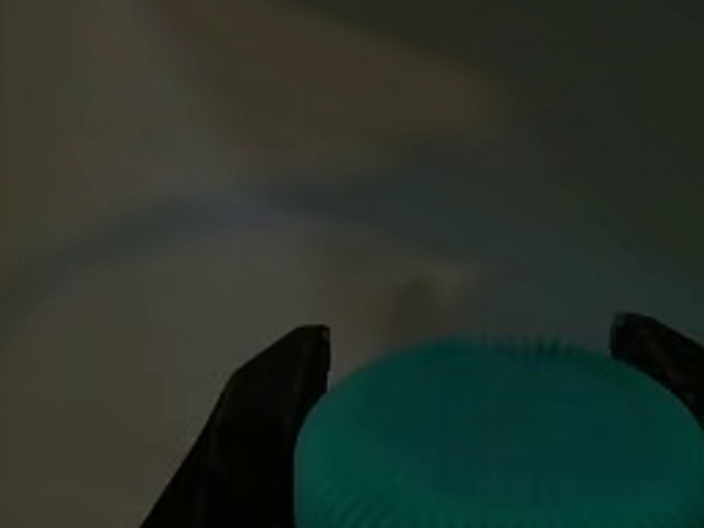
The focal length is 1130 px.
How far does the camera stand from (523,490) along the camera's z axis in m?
0.071

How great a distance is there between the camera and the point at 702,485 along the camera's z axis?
71mm

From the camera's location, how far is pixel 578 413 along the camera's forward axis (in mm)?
79

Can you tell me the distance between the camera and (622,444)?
0.246 feet

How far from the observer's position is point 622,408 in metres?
0.078

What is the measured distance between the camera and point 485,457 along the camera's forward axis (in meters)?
0.074

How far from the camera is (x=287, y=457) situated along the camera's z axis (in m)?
0.074

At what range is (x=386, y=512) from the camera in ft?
0.227

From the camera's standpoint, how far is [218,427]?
0.255ft
